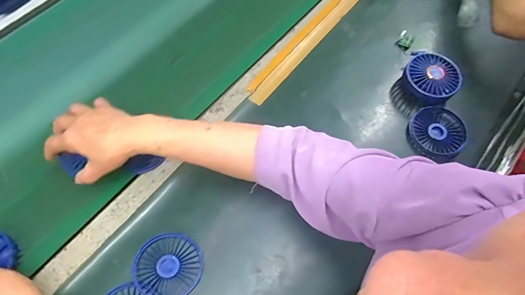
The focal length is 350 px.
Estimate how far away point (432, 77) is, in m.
0.568
